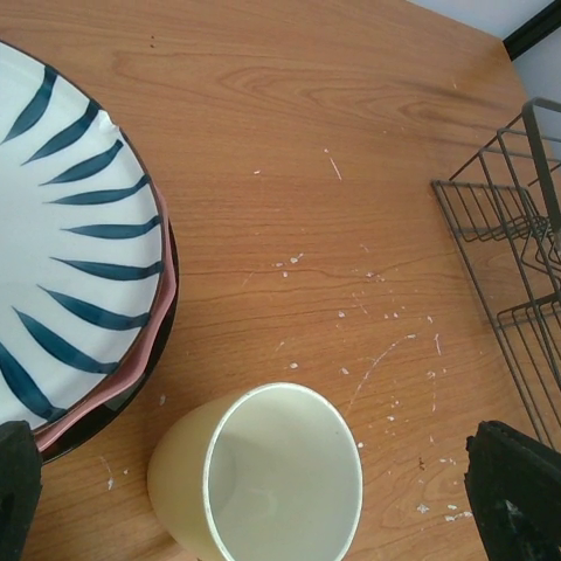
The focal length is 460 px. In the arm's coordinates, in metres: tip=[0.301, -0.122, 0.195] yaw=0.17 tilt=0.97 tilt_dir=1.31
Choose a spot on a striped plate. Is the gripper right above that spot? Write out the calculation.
Striped plate: at (20, 228)
Going straight down, the gripper lands at: (74, 468)
Gap right in the picture ≈ -0.051 m
Gap up in the picture ≈ 0.101 m
Picture right, in the arm's axes = (cos(yaw), sin(yaw)) = (cos(0.17), sin(0.17)) = (0.986, 0.169)
Picture up, in the arm's axes = (-sin(yaw), cos(yaw)) = (-0.169, 0.986)
Move = gap right · picture right + gap up · picture up = -0.051 · (0.986, 0.169) + 0.101 · (-0.169, 0.986) = (-0.067, 0.091) m
Target = tip + move = (0.301, -0.122) + (-0.067, 0.091) = (0.234, -0.031) m
Distance to move = √((-0.067)² + 0.091²) = 0.113 m
Lined up (within 0.02 m)? 0.113 ≥ 0.02, so no
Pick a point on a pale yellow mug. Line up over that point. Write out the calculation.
Pale yellow mug: at (256, 472)
Going straight down, the gripper lands at: (74, 468)
Gap right in the picture ≈ 0.099 m
Gap up in the picture ≈ -0.001 m
Picture right, in the arm's axes = (cos(yaw), sin(yaw)) = (cos(0.17), sin(0.17)) = (0.986, 0.169)
Picture up, in the arm's axes = (-sin(yaw), cos(yaw)) = (-0.169, 0.986)
Move = gap right · picture right + gap up · picture up = 0.099 · (0.986, 0.169) + (-0.001) · (-0.169, 0.986) = (0.098, 0.016) m
Target = tip + move = (0.301, -0.122) + (0.098, 0.016) = (0.399, -0.106) m
Distance to move = √(0.098² + 0.016²) = 0.099 m
Lined up before the move (within 0.02 m)? 0.099 ≥ 0.02, so no
